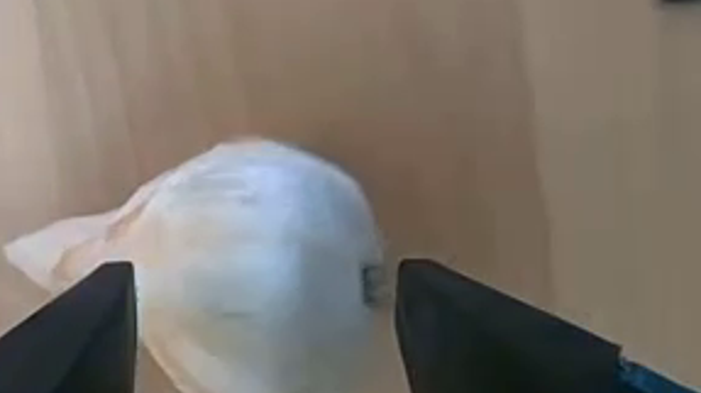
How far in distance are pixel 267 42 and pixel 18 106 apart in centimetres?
5.0

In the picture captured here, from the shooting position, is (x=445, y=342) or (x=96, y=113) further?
(x=96, y=113)

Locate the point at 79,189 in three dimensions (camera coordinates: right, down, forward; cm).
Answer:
(-5.2, -0.1, 14.7)

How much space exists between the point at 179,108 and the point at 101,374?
0.259 feet

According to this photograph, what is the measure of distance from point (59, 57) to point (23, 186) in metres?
0.026

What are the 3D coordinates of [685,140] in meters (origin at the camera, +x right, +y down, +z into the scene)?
(0.065, -0.011, 0.173)

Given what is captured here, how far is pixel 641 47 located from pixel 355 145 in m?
0.060

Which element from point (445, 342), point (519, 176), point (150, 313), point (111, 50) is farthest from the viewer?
point (519, 176)

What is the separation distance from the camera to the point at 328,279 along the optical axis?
127mm

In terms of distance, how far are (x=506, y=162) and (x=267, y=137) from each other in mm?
48

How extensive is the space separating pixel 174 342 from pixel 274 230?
24 mm

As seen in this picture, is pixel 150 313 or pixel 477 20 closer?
pixel 150 313

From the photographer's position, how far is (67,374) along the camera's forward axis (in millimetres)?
69

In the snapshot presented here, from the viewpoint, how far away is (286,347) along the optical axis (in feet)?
0.399

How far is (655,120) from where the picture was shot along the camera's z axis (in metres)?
0.171

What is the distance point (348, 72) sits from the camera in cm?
15.7

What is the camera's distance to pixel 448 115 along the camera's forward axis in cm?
16.2

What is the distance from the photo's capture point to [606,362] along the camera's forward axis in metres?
0.081

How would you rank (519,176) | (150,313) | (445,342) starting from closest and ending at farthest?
(445,342)
(150,313)
(519,176)

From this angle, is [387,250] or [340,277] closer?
[340,277]

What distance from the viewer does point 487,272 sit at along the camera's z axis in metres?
0.167

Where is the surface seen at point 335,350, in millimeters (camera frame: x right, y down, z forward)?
(-3, 24, 127)

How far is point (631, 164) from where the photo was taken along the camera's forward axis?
17.1cm
